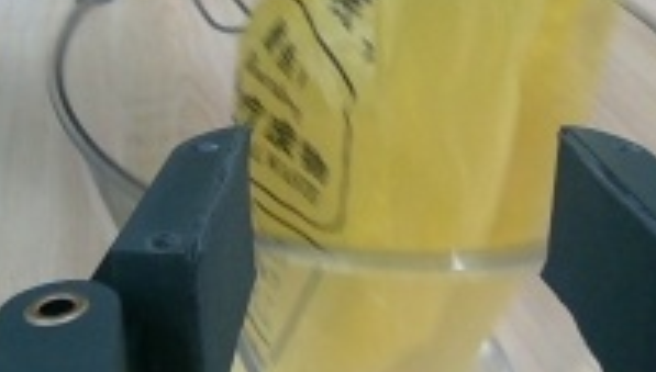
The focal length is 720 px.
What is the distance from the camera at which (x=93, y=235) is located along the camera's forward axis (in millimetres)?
349

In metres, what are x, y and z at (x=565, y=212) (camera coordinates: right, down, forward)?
(0.031, 0.003, 0.094)

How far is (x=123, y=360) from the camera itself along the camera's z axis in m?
0.063

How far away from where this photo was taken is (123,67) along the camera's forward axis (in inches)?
7.61

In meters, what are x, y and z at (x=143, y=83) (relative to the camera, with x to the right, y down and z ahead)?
(-0.051, -0.029, 0.200)

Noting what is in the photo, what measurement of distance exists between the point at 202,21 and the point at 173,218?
14.3 cm

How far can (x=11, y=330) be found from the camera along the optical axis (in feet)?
0.213

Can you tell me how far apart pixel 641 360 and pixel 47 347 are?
0.059 metres

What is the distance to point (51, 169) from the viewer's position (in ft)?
1.267

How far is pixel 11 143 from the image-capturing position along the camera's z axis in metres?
0.401

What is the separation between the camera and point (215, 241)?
3.18 inches

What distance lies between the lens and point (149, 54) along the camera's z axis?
0.657 feet

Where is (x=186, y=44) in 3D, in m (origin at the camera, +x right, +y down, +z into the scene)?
(-0.041, -0.042, 0.209)

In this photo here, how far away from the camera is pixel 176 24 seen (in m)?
0.206

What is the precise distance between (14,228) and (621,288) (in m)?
0.328
